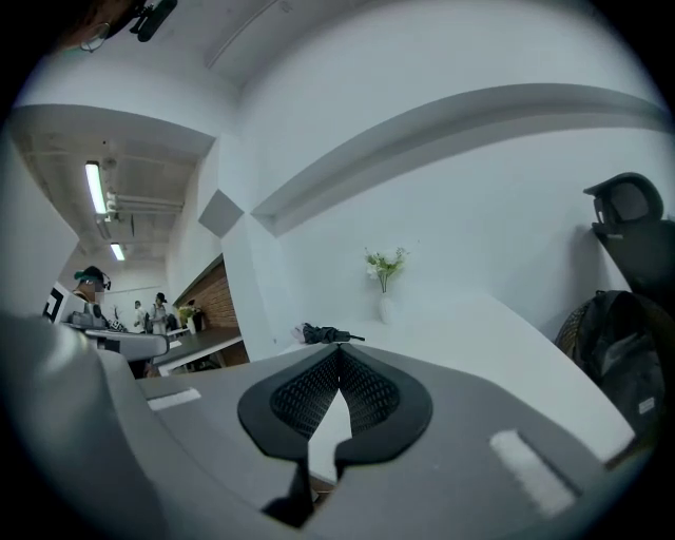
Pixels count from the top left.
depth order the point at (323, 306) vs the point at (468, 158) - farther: The point at (323, 306).
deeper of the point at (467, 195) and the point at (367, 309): The point at (367, 309).
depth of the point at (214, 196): 732 mm.
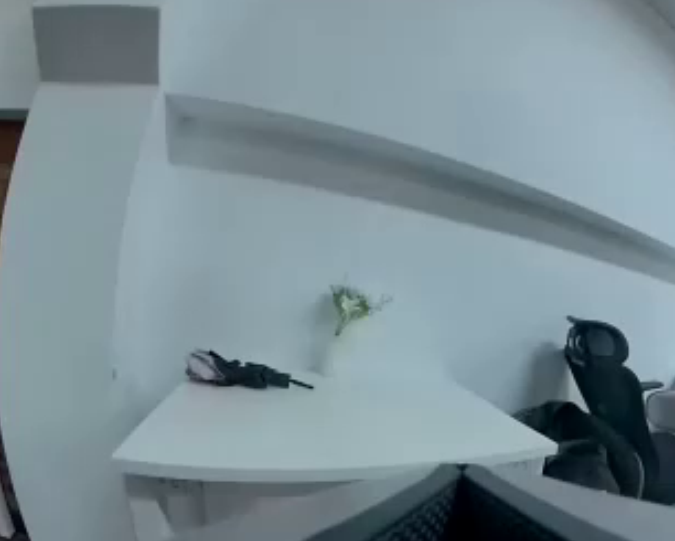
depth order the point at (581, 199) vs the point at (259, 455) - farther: The point at (581, 199).
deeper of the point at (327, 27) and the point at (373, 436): The point at (327, 27).
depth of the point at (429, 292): 1126 mm.
